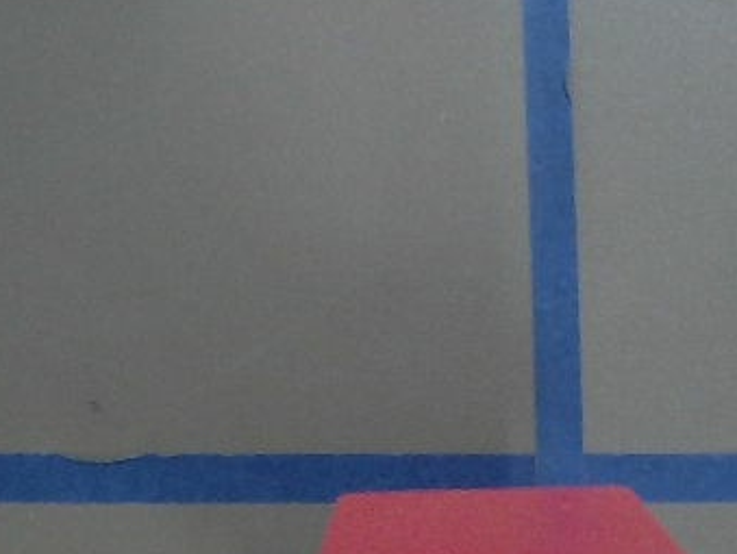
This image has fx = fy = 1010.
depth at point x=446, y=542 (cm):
14.7
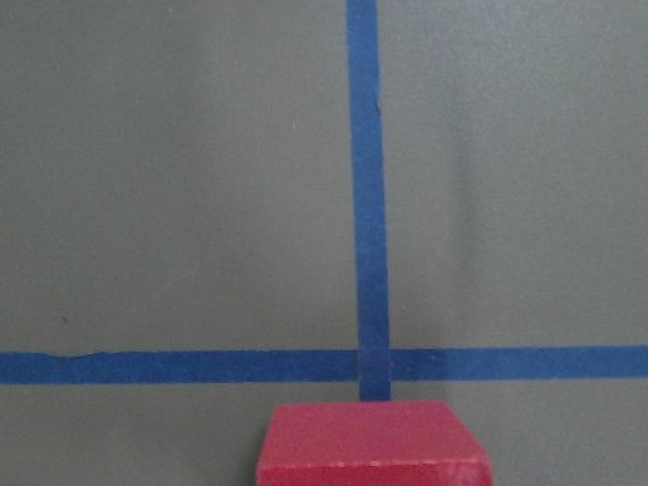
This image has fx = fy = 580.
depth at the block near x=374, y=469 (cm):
12.5
